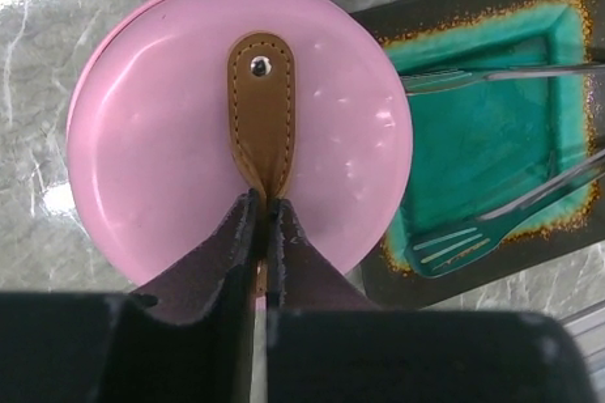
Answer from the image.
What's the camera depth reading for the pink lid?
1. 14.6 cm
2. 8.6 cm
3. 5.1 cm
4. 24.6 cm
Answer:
1
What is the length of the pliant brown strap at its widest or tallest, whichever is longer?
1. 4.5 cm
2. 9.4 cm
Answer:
1
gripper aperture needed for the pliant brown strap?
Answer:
1.8 cm
